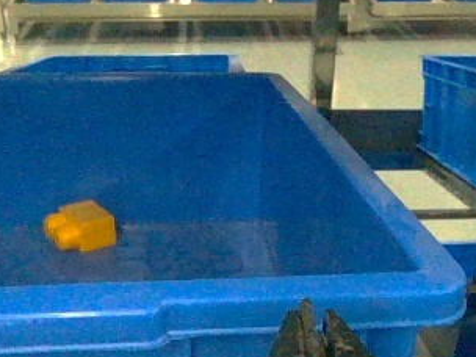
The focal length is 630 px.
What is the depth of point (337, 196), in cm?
36.4
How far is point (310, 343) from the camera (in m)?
0.09
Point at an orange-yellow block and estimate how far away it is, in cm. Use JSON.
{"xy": [82, 226], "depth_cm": 62.6}
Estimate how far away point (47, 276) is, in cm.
59.4
